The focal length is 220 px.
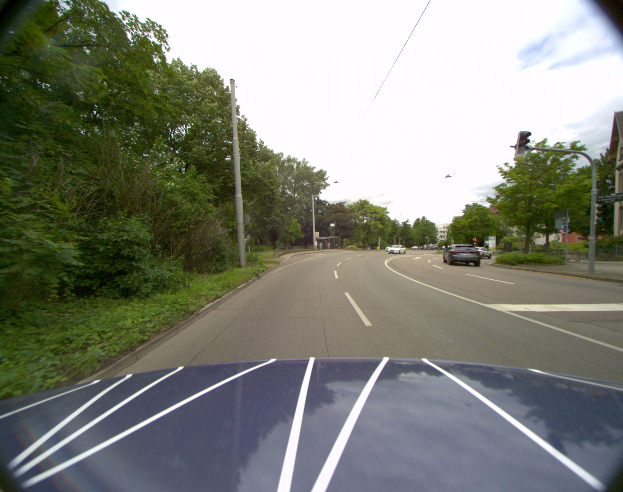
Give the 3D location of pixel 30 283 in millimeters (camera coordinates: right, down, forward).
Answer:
(-3392, 420, 2627)

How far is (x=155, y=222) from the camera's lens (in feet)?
21.2

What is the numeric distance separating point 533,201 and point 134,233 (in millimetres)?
21962

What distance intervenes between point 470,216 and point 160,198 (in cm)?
7547

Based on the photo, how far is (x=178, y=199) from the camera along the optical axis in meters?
8.38

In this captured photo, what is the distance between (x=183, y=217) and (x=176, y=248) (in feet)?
4.31

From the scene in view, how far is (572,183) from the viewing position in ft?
42.6

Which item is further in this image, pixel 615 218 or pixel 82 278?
pixel 615 218

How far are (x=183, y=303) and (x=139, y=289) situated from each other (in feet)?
3.96

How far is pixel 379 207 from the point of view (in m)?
52.4

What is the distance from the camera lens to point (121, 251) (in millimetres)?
4274

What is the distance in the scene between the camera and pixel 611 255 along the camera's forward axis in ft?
68.5

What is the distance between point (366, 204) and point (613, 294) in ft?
154

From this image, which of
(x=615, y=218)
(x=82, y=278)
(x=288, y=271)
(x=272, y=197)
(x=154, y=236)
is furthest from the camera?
(x=615, y=218)

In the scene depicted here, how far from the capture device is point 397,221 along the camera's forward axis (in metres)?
70.0

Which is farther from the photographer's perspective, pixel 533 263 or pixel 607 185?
pixel 607 185

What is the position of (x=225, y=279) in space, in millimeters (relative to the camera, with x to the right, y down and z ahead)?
(-3234, 1149, 8084)

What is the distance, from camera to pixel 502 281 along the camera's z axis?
9.62 meters

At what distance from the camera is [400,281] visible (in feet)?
33.6

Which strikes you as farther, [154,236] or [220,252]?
[220,252]

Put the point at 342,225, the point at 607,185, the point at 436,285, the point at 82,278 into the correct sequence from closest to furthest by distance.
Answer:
the point at 82,278, the point at 436,285, the point at 607,185, the point at 342,225

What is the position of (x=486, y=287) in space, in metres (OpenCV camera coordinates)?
(6.62, 1.50, 8.36)

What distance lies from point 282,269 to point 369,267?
6.30 meters
